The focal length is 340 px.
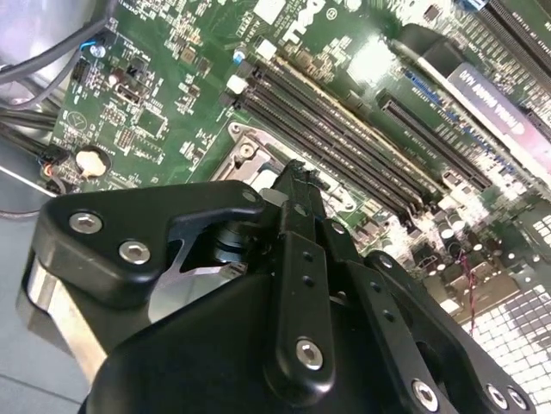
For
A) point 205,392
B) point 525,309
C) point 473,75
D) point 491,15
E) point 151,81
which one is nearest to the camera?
point 205,392

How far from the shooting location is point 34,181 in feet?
0.790

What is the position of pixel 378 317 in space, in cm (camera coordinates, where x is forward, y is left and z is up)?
(7.9, -2.4, -2.6)

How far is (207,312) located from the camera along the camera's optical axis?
6.9 centimetres

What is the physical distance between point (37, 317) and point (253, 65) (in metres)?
0.143

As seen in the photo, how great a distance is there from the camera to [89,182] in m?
0.244

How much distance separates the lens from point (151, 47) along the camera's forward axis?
18.8 cm

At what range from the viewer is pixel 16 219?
0.713ft

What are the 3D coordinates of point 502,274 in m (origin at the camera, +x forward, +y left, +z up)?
(0.241, -0.163, -0.049)

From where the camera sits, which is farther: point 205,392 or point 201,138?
point 201,138

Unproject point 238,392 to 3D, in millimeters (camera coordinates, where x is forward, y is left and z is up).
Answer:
(57, 6, -32)

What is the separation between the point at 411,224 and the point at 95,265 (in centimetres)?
20.4

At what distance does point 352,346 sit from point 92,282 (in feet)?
0.187

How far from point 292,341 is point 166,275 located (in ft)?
0.141

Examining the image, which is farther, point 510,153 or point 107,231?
point 510,153

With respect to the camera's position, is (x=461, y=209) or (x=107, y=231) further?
(x=461, y=209)

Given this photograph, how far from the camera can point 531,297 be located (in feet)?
0.718

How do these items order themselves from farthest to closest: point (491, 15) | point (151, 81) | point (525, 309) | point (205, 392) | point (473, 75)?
point (525, 309)
point (151, 81)
point (491, 15)
point (473, 75)
point (205, 392)

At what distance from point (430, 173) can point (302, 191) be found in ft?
0.390

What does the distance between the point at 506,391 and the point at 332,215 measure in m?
0.166

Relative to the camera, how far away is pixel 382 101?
0.190m

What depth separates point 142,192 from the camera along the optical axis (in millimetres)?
87

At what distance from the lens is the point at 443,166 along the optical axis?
0.707 ft
